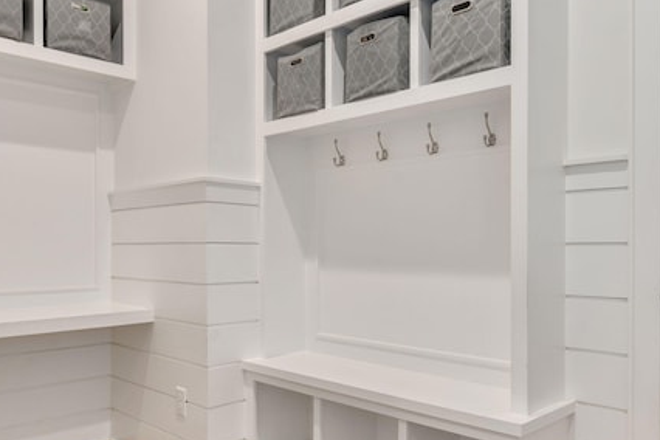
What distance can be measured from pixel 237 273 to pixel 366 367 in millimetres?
708

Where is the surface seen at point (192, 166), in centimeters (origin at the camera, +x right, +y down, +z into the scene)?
(-60, -23, 273)

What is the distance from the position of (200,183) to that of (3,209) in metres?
1.03

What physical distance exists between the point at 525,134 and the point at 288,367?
137 cm

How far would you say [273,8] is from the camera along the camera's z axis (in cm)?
274

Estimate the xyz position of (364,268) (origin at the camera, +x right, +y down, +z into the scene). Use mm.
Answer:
(157, 217, 2642)

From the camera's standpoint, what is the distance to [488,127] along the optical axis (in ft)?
7.07

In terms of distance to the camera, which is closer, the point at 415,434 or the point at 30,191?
the point at 415,434

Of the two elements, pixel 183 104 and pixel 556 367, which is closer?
pixel 556 367

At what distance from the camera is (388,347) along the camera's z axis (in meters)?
2.51

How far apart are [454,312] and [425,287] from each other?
6.7 inches

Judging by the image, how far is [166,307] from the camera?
282cm

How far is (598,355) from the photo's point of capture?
187 centimetres

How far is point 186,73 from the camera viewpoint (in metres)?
2.77

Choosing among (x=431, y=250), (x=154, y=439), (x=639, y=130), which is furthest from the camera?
(x=154, y=439)

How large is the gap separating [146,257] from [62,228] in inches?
19.3

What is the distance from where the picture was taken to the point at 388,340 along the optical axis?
2524 millimetres

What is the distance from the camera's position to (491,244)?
2.17 m

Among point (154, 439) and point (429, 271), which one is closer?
point (429, 271)

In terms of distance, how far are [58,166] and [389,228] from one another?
1729 mm

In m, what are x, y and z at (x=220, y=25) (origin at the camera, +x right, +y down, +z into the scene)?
(-0.47, -0.85, 2.70)

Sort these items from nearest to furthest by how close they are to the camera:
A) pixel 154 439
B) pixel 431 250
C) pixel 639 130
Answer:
pixel 639 130 → pixel 431 250 → pixel 154 439

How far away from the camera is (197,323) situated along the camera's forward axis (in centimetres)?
263
